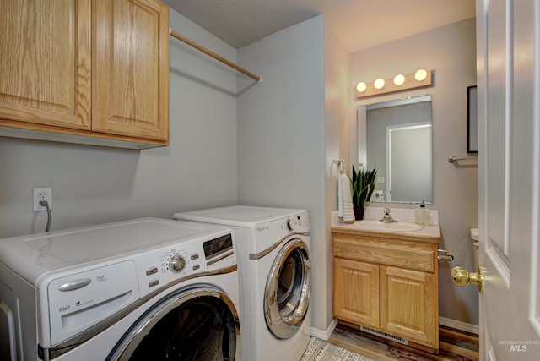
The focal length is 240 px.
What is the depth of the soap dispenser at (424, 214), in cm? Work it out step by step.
Edge pixels: (423, 200), (423, 225)
Actual span ≈ 21.5 cm
Apparent span = 225 - 200 = 25 px
Depth = focal length × actual span / apparent span = 240 × 21.5 / 25 = 206.4 cm
